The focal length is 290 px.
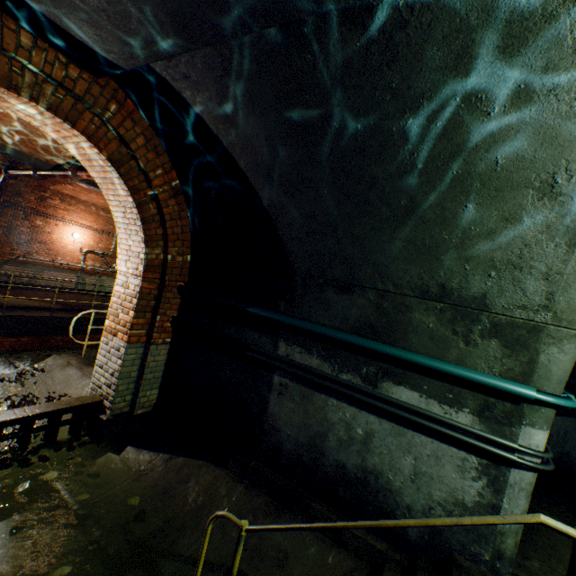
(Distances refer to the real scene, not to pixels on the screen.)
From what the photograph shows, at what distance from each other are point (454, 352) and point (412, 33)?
2588 mm

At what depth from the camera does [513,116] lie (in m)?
1.97

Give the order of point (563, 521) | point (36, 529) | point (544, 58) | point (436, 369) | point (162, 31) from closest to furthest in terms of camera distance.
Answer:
point (544, 58) < point (162, 31) < point (436, 369) < point (36, 529) < point (563, 521)

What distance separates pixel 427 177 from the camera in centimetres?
251

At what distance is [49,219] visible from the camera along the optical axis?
11.2 m

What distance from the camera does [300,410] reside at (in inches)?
140

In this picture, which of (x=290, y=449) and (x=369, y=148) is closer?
(x=369, y=148)

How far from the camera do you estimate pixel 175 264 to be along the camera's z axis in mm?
4477

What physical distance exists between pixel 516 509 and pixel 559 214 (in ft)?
8.25

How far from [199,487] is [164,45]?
468 centimetres

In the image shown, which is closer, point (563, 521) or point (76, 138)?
point (76, 138)

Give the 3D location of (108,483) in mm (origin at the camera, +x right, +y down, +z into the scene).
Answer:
(-2217, 2417, 3557)

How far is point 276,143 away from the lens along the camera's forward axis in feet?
9.89

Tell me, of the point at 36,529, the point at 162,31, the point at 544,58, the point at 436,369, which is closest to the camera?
the point at 544,58

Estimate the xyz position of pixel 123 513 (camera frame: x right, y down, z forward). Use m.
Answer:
(-1.83, 2.52, 3.22)

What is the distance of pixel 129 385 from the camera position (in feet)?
14.5

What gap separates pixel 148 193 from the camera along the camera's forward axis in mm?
4020

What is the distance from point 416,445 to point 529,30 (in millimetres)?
3305

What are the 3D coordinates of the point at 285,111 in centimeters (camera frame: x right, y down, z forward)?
(-2, -166, 270)

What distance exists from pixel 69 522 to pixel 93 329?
9636 millimetres

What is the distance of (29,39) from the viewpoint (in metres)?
2.63

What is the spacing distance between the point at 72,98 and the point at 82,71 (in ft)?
0.96
